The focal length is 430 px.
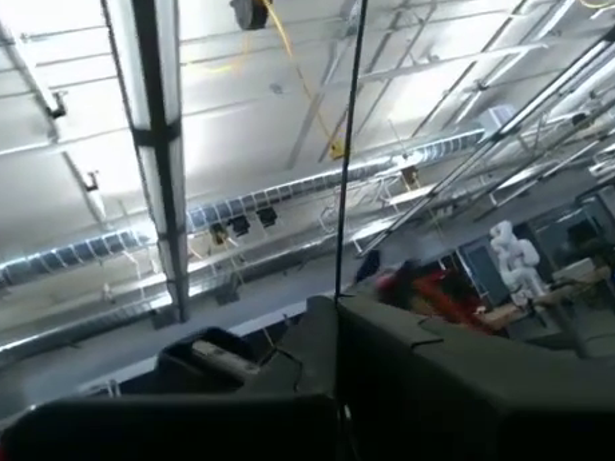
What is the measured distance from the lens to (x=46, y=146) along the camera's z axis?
2.711 m

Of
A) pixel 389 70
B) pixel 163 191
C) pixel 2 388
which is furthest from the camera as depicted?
pixel 2 388

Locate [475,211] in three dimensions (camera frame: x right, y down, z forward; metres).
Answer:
(2.024, -0.225, 5.292)

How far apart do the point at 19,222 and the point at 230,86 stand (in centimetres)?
202.7

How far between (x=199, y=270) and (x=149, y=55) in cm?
356.7

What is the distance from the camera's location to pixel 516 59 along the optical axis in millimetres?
4136

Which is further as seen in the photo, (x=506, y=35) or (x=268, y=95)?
(x=506, y=35)

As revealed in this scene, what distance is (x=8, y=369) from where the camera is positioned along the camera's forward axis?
4507 mm

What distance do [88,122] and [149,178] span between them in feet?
3.266

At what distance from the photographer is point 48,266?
3.577 m

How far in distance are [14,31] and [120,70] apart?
40.49 inches

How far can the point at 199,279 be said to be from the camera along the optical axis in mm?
4818

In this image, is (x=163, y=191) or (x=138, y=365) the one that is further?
(x=138, y=365)

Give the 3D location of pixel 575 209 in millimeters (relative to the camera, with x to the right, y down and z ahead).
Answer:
(3001, -239, 4914)

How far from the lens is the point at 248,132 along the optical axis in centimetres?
353.0

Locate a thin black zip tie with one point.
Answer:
(346, 154)

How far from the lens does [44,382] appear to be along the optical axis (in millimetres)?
4439

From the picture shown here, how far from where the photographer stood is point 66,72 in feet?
7.749
